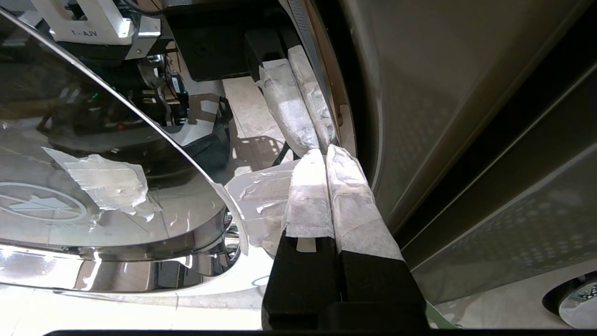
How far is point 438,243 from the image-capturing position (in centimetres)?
25.6

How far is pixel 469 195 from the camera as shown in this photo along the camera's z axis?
7.66 inches

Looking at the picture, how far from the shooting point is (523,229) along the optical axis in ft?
0.621

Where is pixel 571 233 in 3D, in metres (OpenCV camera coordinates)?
(0.156, 0.038, 0.171)

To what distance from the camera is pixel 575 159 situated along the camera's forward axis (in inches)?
5.18

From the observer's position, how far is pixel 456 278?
298 millimetres

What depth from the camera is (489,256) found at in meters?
0.236

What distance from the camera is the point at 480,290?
0.304 metres

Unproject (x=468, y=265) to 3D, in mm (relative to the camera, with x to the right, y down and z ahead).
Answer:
(149, 86, 263)

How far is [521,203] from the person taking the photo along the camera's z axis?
0.560 ft

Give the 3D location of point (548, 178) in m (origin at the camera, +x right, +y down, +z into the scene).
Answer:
(0.123, 0.005, 0.147)

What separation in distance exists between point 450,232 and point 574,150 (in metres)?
0.119

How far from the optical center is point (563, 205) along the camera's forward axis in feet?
0.512
